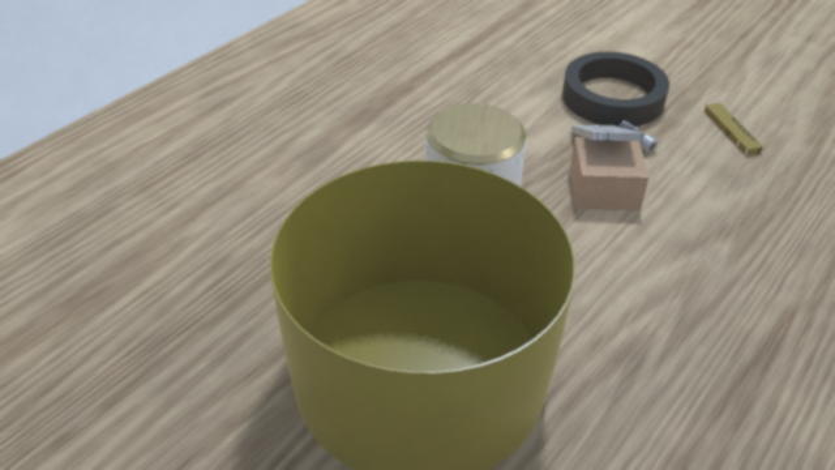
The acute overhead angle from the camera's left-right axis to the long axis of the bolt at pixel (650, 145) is 58°.
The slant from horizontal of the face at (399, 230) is 88°.
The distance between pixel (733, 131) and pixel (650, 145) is 9 cm.
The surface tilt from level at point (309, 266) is 88°.
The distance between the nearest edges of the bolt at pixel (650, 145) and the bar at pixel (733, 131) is 8 cm.
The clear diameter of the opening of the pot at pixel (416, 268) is 18 cm.
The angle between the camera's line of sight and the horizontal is 42°.
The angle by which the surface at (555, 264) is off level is 89°.
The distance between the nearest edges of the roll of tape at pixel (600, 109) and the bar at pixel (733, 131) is 4 cm.
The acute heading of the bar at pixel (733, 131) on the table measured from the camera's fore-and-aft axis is 17°.
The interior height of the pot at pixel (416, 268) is 11 cm.
